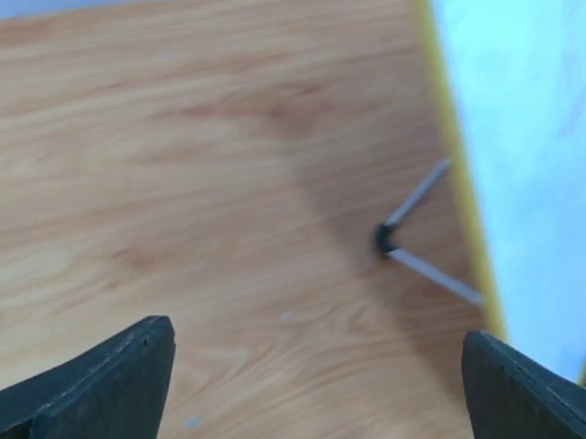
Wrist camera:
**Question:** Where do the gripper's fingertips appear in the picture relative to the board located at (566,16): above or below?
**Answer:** Below.

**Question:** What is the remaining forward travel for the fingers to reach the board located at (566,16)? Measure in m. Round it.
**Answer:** About 0.16 meters.

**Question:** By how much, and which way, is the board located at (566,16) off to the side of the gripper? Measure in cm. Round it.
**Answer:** Right: 10 centimeters.

